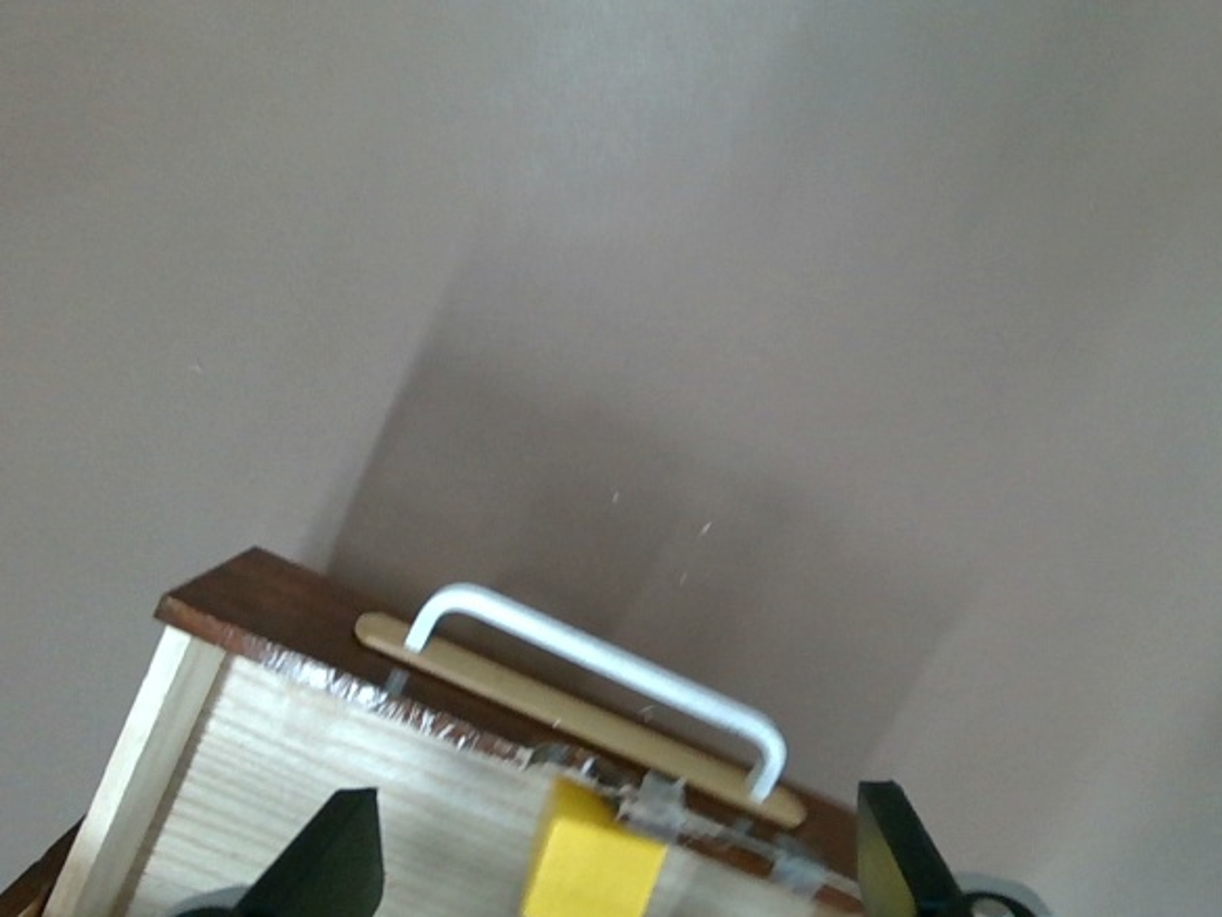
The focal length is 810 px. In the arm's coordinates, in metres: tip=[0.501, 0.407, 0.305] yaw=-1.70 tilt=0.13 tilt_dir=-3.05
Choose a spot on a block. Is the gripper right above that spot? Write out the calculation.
Block: pixel (591, 882)
Spot straight below the gripper: (634, 482)
Error right in the image ≈ -0.019 m
Error up in the image ≈ -0.123 m
Image right, in the arm's axes = (cos(yaw), sin(yaw)) = (cos(-1.70), sin(-1.70)) = (-0.129, -0.992)
Image up, in the arm's axes = (-sin(yaw), cos(yaw)) = (0.992, -0.129)
Move = error right × image right + error up × image up = -0.019 × (-0.129, -0.992) + (-0.123) × (0.992, -0.129) = (-0.120, 0.035) m
Target = tip + move = (0.501, 0.407) + (-0.120, 0.035) = (0.381, 0.442) m
Distance to move = √((-0.120)² + 0.035²) = 0.125 m
Lined up (within 0.02 m)? 0.125 ≥ 0.02, so no
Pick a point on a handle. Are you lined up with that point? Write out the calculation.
Handle: pixel (609, 660)
Spot straight below the gripper: (634, 482)
Error right in the image ≈ -0.010 m
Error up in the image ≈ -0.042 m
Image right, in the arm's axes = (cos(yaw), sin(yaw)) = (cos(-1.70), sin(-1.70)) = (-0.129, -0.992)
Image up, in the arm's axes = (-sin(yaw), cos(yaw)) = (0.992, -0.129)
Move = error right × image right + error up × image up = -0.010 × (-0.129, -0.992) + (-0.042) × (0.992, -0.129) = (-0.040, 0.015) m
Target = tip + move = (0.501, 0.407) + (-0.040, 0.015) = (0.461, 0.422) m
Distance to move = √((-0.040)² + 0.015²) = 0.043 m
Lined up (within 0.02 m)? 0.043 ≥ 0.02, so no
